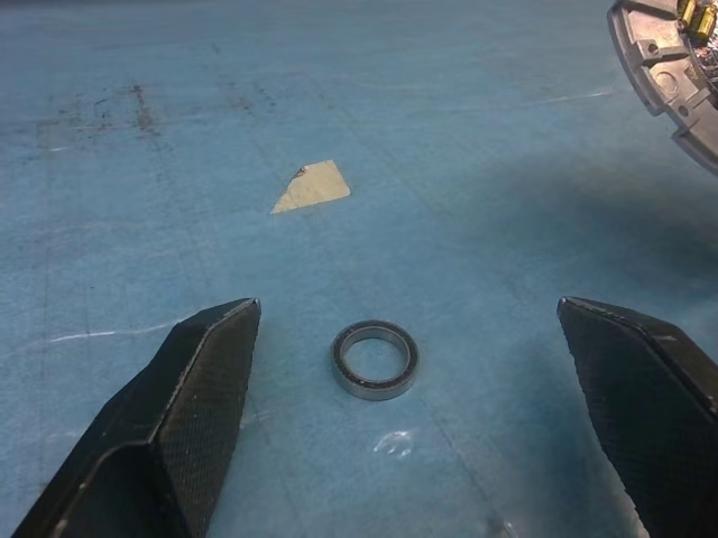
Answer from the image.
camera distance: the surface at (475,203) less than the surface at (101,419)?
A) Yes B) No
B
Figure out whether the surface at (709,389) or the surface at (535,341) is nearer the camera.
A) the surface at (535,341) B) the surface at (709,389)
B
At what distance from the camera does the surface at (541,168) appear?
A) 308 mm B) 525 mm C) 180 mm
C
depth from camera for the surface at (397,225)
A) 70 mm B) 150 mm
B
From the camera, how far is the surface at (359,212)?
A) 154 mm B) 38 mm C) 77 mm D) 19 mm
A
